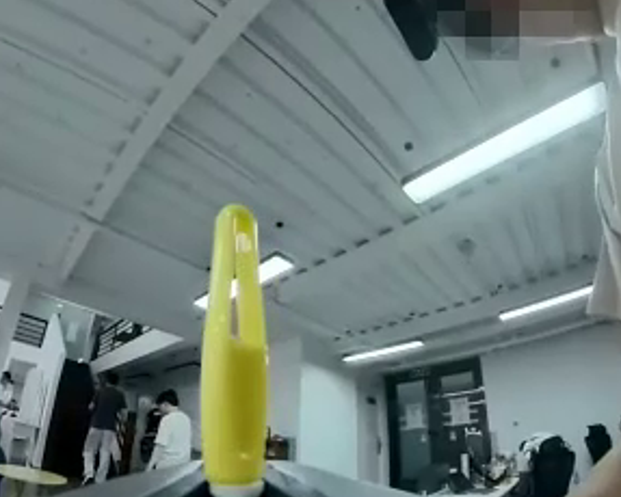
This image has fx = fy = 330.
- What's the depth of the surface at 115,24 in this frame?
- That's 131.0 centimetres.
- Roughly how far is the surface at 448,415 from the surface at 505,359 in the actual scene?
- Best guess: 131.3 centimetres.
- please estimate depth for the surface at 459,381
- Somewhere near 527.4 centimetres.
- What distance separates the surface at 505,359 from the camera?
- Around 495.5 centimetres.
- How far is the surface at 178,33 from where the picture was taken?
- It's about 142.8 centimetres away.
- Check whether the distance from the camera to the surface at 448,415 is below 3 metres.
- no
